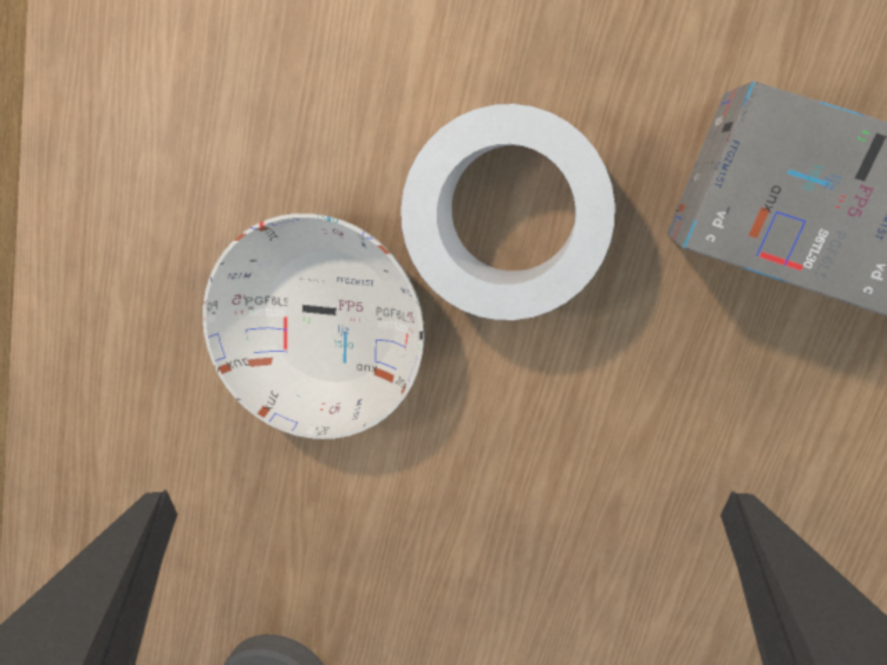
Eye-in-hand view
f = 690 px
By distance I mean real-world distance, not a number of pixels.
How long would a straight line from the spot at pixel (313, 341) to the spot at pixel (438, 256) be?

121 mm

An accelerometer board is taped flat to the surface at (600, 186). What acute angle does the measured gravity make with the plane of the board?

90°

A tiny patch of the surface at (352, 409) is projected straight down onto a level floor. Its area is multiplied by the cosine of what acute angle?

53°

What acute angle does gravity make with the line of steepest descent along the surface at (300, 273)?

90°

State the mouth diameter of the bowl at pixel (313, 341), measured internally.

137 mm

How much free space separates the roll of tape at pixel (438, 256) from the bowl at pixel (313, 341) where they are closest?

10 mm

